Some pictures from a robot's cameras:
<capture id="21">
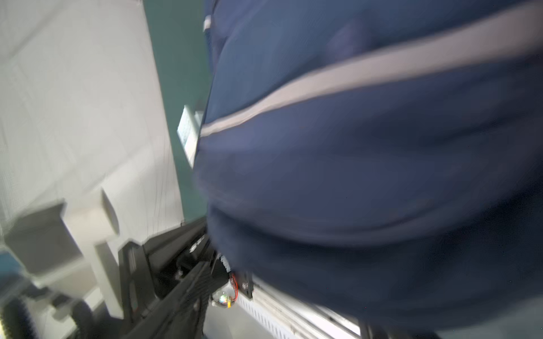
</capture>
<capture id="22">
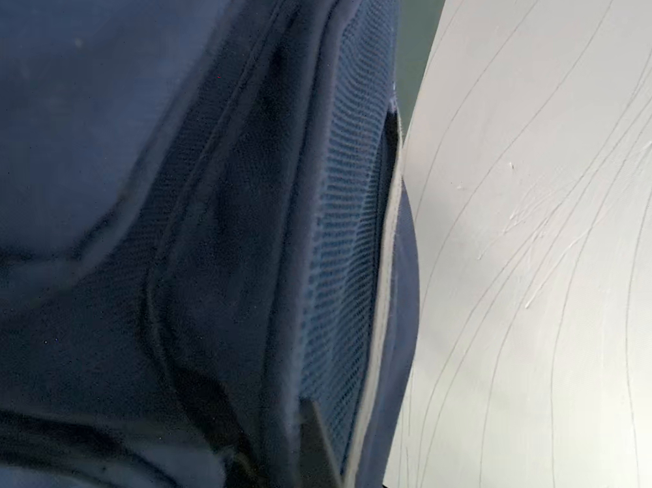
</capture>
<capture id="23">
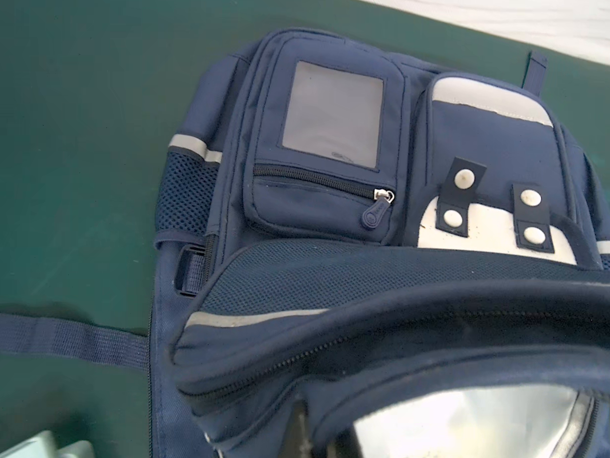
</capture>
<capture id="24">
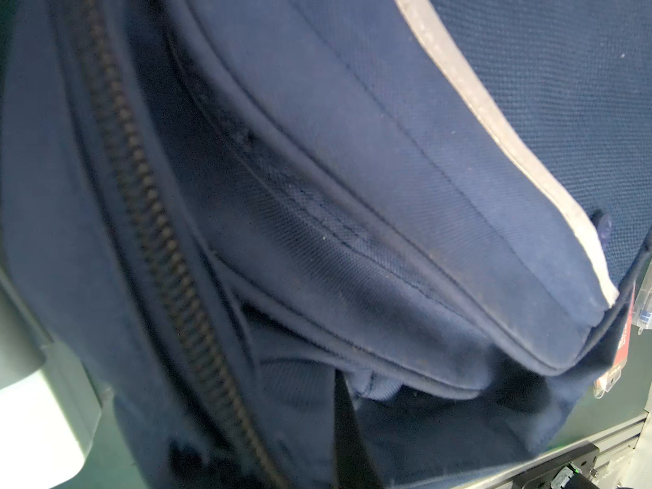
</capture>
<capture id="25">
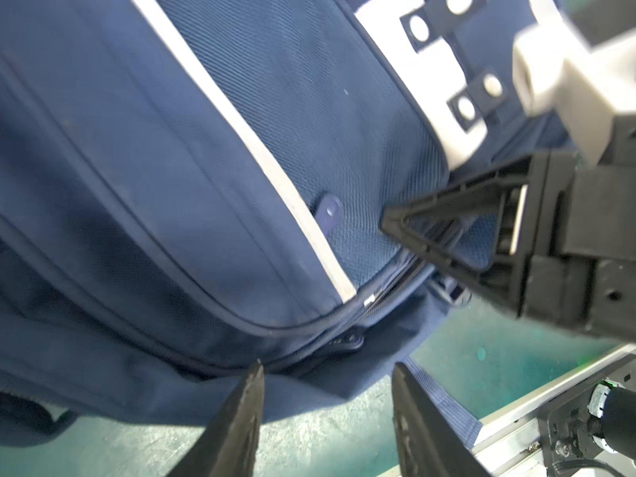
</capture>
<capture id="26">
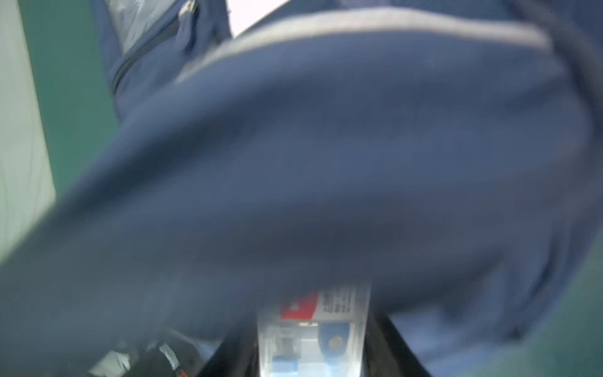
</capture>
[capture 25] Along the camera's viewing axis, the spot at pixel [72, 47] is 9.6 cm out.
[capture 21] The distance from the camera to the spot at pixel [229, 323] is 53.9 cm.
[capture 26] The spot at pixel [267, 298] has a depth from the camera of 7.8 cm.
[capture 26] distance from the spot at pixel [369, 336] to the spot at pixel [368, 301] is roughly 1.3 cm
